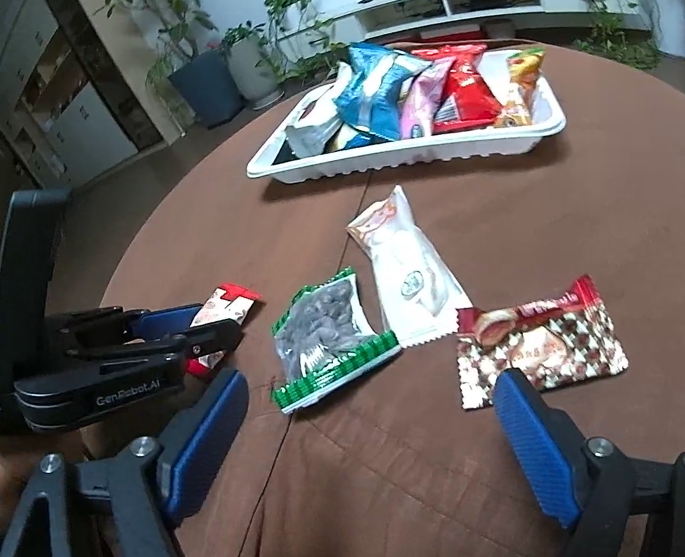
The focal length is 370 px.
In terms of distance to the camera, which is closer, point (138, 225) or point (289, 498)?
point (289, 498)

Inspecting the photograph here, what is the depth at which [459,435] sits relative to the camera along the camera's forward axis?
0.12 metres

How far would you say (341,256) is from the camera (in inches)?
8.49

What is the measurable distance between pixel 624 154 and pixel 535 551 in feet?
0.76

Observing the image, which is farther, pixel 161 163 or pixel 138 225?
pixel 161 163

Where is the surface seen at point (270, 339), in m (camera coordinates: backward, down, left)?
(-0.198, 0.034, 0.040)

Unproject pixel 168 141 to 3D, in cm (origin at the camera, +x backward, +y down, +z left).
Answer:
(-234.8, -100.2, 130.8)

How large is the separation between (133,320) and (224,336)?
6.5 cm

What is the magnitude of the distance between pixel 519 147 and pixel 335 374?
18.0 centimetres

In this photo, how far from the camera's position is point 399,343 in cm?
15.6

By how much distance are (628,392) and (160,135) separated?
2917 mm

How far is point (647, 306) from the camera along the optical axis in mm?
116

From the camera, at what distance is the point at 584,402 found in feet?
0.35

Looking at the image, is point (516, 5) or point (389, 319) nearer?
point (389, 319)

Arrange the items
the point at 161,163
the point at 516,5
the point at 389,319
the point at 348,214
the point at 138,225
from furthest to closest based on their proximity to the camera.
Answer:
1. the point at 161,163
2. the point at 138,225
3. the point at 516,5
4. the point at 348,214
5. the point at 389,319

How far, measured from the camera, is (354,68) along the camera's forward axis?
0.25 metres

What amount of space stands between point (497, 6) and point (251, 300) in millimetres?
1812

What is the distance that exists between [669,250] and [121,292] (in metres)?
0.45

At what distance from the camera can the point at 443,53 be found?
25.6cm

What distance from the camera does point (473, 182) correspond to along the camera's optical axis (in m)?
0.21

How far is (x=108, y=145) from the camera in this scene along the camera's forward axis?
2.49m

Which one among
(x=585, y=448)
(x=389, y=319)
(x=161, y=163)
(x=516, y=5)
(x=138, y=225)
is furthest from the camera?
(x=161, y=163)

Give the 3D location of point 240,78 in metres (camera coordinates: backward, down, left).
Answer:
(-1.794, -1.136, 0.605)
